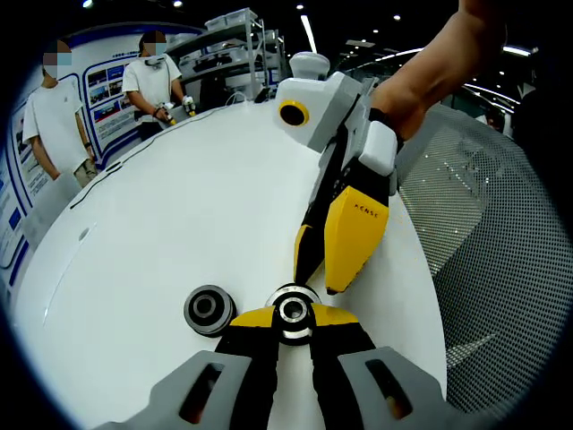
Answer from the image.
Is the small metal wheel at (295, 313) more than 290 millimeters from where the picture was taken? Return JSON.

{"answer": false}

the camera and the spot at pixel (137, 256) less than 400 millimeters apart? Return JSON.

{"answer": true}

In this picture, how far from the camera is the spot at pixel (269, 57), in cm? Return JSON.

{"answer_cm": 223.1}

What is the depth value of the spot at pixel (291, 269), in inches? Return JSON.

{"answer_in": 6.6}

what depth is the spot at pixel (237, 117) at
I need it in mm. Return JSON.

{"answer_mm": 758}

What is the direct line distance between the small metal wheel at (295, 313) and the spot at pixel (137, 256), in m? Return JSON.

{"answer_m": 0.210}

